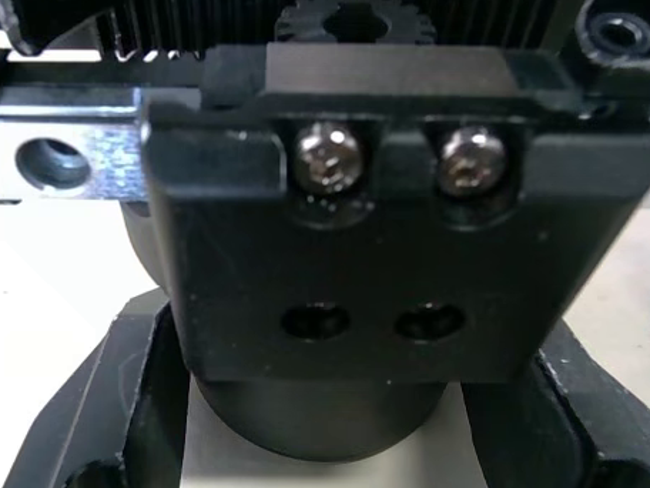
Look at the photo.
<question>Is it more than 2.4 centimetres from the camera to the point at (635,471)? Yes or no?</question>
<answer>Yes.</answer>
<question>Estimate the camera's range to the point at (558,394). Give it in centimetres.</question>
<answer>6.5 centimetres.</answer>
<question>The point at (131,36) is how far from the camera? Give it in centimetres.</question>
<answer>5.9 centimetres.</answer>
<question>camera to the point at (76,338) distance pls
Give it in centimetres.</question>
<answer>9.6 centimetres.</answer>
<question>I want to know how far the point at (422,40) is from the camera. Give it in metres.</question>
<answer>0.054 metres.</answer>
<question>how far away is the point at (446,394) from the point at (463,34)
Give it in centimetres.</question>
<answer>6.0 centimetres.</answer>
